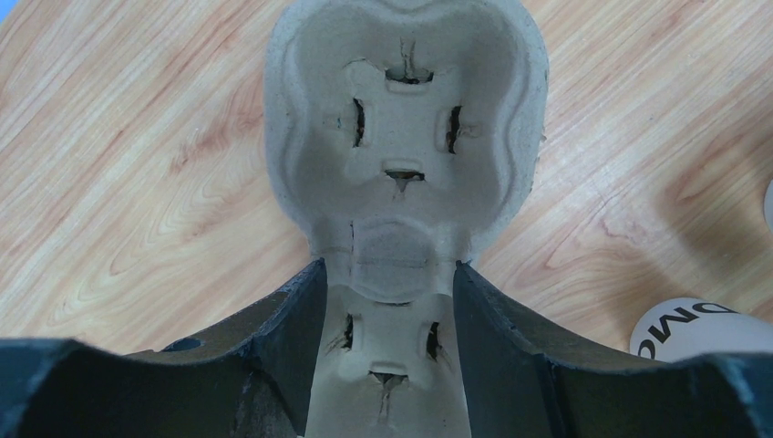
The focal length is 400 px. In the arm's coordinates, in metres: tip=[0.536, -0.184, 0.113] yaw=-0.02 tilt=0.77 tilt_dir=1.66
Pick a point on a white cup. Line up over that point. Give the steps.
White cup: pixel (688, 328)
Going straight down, the gripper lands at: (390, 267)
Error right in the image ≈ 0.151 m
Error up in the image ≈ -0.042 m
Image right, in the arm's axes = (cos(yaw), sin(yaw)) = (cos(-0.02), sin(-0.02)) = (1.000, -0.020)
Image up, in the arm's axes = (-sin(yaw), cos(yaw)) = (0.020, 1.000)
Move = error right · image right + error up · image up = 0.151 · (1.000, -0.020) + (-0.042) · (0.020, 1.000) = (0.150, -0.045) m
Target = tip + move = (0.536, -0.184) + (0.150, -0.045) = (0.686, -0.229) m
Distance to move = √(0.150² + (-0.045)²) = 0.157 m
Lined up before moving (within 0.02 m)? 0.157 ≥ 0.02, so no
